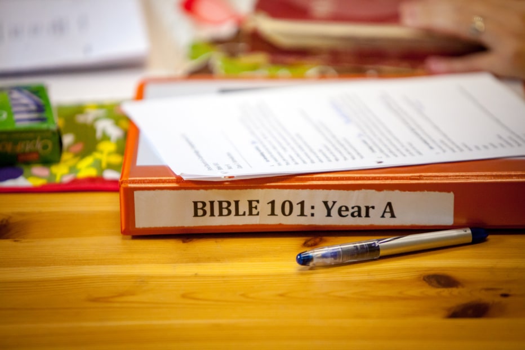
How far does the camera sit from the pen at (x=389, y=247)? 59.4cm
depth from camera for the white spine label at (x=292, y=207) 60.4cm
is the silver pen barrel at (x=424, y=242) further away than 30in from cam nope
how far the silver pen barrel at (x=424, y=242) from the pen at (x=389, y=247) 2.7cm
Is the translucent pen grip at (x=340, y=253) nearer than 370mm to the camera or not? nope
